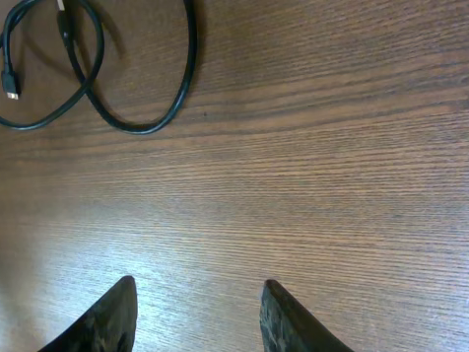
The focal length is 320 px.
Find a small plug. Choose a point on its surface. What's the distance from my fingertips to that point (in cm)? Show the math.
Where the fingertips would meet: pixel (200, 294), depth ≈ 9.5 cm
Small plug: pixel (10, 79), depth ≈ 31.1 cm
Ahead = object depth − fingertip depth = 31.1 − 9.5 = 21.6 cm
Right of the fingertips ≈ -18.7 cm
Down from the fingertips ≈ -13.0 cm
Total distance = √(ahead² + right² + down²) = √(21.6² + (-18.7)² + (-13.0)²) = 31.4 cm
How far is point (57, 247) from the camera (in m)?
0.337
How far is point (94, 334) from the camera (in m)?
0.061
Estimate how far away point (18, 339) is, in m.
0.422
